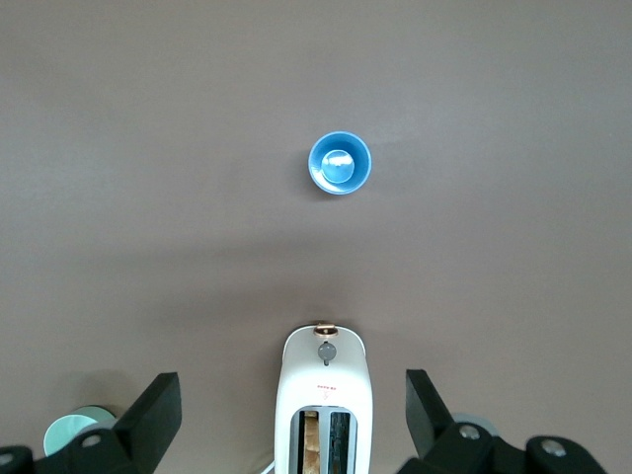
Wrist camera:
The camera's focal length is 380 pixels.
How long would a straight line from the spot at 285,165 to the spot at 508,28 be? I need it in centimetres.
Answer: roughly 39.7 cm
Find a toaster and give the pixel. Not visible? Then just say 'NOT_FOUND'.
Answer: 326,400
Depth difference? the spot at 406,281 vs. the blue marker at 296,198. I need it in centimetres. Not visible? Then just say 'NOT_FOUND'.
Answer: NOT_FOUND
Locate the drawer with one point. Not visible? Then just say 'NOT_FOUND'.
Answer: NOT_FOUND
